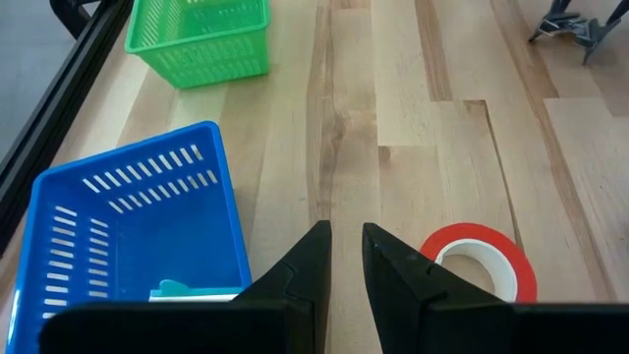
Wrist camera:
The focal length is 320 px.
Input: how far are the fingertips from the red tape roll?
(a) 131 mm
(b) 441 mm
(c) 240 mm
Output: (a) 131 mm
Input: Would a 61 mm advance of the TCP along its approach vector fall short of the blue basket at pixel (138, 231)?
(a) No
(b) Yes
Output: (b) Yes
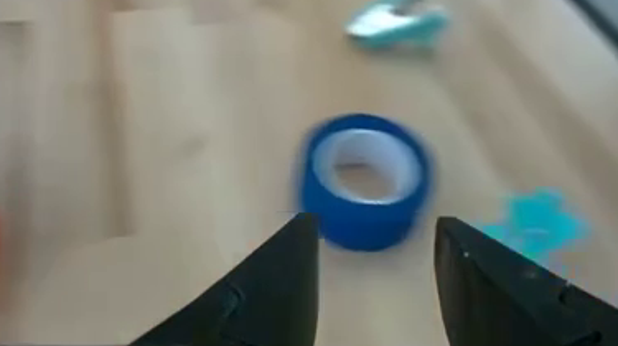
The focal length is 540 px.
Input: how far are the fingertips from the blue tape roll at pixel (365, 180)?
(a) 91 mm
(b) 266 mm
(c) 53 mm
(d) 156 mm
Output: (d) 156 mm
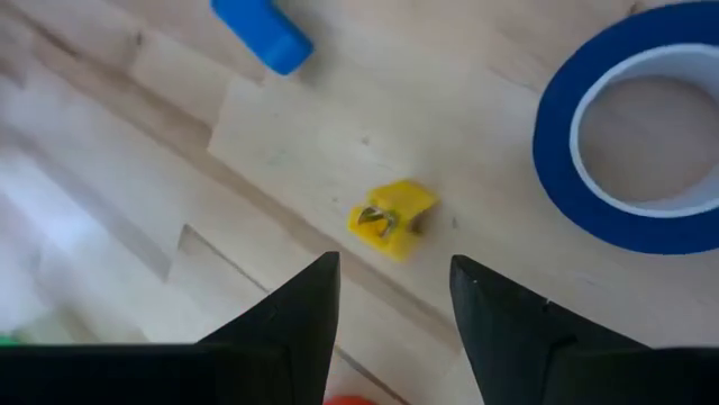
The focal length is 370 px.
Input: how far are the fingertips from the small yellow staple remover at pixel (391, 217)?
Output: 17 mm
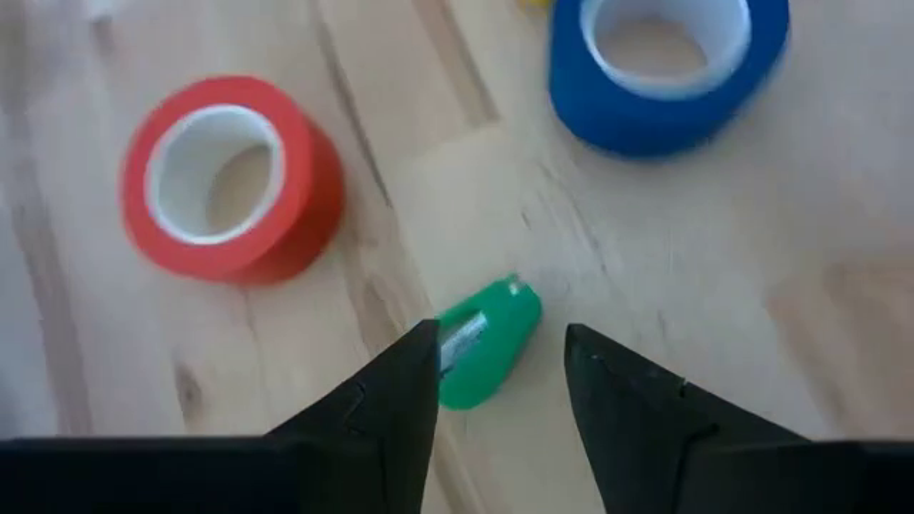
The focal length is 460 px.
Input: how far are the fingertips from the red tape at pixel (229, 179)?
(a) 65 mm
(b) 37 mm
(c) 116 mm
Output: (c) 116 mm
